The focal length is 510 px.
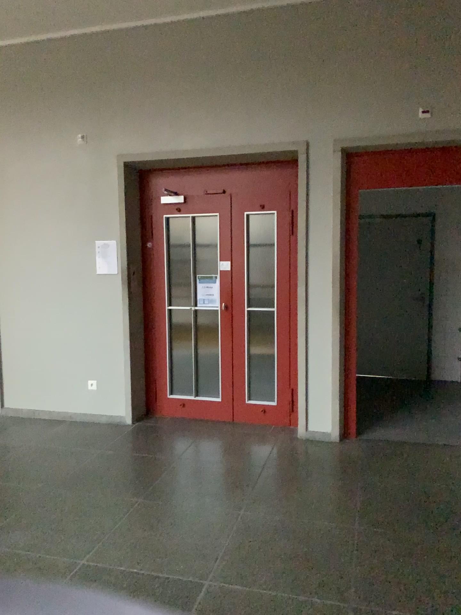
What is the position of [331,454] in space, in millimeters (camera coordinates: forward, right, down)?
(3947, 790, 1188)

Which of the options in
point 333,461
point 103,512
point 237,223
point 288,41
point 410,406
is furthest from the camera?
point 410,406

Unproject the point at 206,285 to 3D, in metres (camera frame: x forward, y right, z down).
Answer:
(4.79, -0.22, -0.14)

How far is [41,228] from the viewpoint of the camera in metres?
4.86

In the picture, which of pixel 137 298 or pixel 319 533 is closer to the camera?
pixel 319 533

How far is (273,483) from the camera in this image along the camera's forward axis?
11.3 feet

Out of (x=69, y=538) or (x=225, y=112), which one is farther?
(x=225, y=112)

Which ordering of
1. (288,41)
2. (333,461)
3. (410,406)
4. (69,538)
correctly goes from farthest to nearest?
(410,406) > (288,41) > (333,461) > (69,538)

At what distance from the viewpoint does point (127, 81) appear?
4516 mm

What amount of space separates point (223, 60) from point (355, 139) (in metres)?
1.30

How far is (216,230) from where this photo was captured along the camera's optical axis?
4676 mm

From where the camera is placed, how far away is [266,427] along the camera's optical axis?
458cm

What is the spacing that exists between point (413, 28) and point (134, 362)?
359 centimetres

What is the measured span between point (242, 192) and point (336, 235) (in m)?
0.95

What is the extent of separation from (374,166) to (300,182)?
607 millimetres

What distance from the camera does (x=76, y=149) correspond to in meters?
4.71

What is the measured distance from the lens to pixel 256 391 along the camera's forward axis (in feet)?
15.6

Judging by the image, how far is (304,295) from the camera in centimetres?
422

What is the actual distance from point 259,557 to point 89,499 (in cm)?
121

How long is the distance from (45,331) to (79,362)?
1.48 feet

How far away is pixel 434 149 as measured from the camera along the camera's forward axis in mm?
3947

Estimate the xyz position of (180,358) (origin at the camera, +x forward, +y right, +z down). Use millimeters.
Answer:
(4957, -481, 557)
